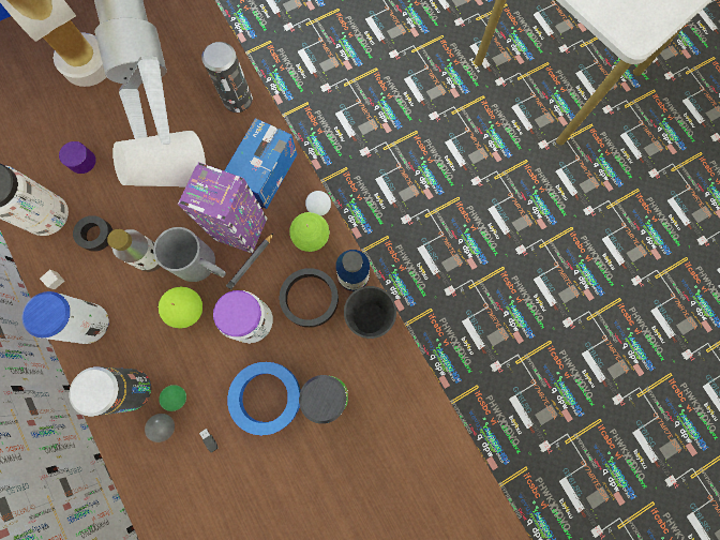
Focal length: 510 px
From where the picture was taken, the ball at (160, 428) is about 30.6 in away.
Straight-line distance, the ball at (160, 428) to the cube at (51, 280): 12.1 in.
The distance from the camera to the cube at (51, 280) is 33.4 in.
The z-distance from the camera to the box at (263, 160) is 32.8 in.
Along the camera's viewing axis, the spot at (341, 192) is 62.5 in out.
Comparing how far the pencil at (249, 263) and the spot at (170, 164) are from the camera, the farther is the pencil at (249, 263).
